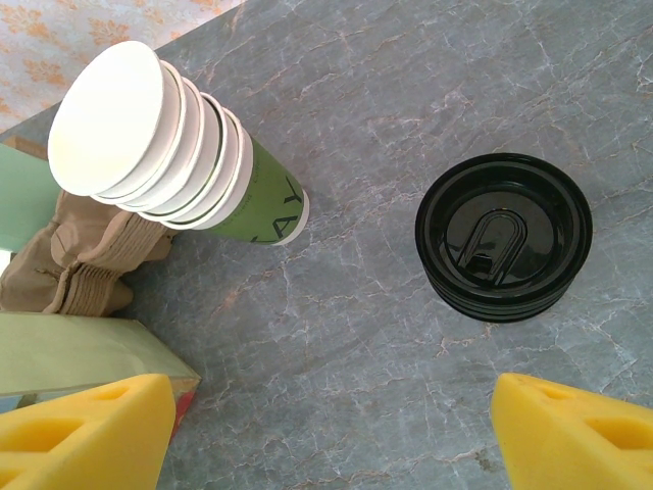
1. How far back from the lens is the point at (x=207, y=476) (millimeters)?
331 mm.
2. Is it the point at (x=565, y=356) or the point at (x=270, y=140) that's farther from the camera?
That would be the point at (x=270, y=140).
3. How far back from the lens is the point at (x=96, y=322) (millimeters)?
I'd say 353 mm.
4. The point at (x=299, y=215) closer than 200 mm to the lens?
no
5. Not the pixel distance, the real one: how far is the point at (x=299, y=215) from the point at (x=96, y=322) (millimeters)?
The distance is about 207 mm.
